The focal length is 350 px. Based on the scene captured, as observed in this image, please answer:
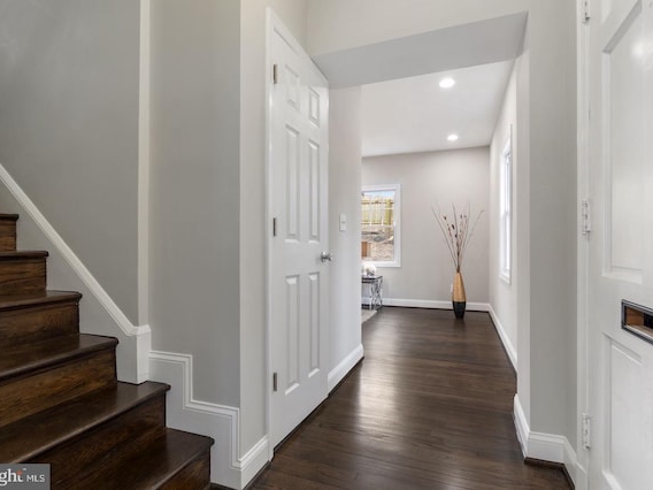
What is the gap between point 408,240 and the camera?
19.3 feet

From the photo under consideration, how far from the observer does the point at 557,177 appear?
1545 millimetres

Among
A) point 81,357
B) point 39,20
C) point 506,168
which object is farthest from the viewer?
point 506,168

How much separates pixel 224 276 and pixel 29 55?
164 cm

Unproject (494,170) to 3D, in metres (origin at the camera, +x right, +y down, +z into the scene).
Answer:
(2.26, -0.99, 4.53)

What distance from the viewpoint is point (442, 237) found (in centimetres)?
565

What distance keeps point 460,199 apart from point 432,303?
176cm

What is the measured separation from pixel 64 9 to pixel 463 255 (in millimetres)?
5324

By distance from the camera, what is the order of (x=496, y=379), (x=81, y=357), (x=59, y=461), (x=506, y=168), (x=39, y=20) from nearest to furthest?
(x=59, y=461)
(x=81, y=357)
(x=39, y=20)
(x=496, y=379)
(x=506, y=168)

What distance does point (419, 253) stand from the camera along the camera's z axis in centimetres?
581

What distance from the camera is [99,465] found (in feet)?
3.99

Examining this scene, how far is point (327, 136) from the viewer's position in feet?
7.57

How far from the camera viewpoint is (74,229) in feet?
5.66

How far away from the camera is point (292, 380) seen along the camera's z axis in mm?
1886

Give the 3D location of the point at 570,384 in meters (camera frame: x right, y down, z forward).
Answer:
(1.10, 0.62, 1.51)

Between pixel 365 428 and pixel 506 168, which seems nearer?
pixel 365 428

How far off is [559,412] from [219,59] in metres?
2.20

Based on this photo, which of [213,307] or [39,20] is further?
[39,20]

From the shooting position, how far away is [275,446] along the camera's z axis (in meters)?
1.71

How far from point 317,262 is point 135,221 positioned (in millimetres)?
1026

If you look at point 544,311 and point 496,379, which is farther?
point 496,379

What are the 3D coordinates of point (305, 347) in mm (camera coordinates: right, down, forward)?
(-121, 602, 2023)

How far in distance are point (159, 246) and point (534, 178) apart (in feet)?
5.80
